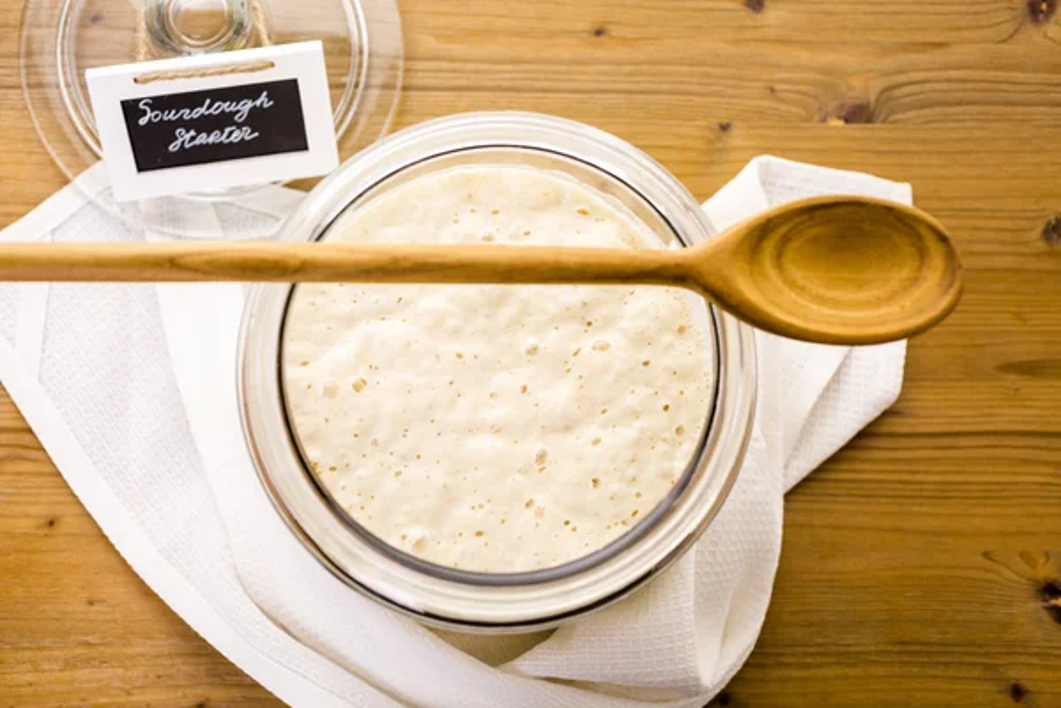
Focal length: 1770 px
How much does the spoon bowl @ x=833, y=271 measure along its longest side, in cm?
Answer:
7.3 cm.
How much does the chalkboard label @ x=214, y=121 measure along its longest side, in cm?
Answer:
7.6 cm.
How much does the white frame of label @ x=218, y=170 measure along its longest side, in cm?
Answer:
7.7 cm.
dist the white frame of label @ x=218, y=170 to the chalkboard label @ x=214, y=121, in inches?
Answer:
0.6 in.
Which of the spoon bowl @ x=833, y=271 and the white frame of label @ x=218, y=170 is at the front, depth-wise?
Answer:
The spoon bowl.
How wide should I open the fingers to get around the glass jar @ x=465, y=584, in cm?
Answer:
15.0 cm.
